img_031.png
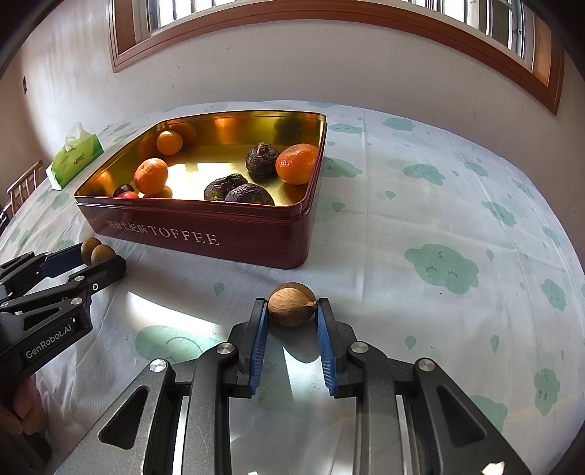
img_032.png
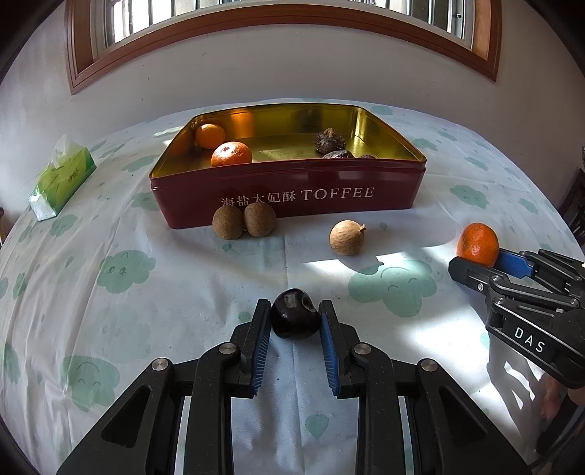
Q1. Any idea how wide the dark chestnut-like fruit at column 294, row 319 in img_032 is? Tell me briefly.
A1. 1.0 in or so.

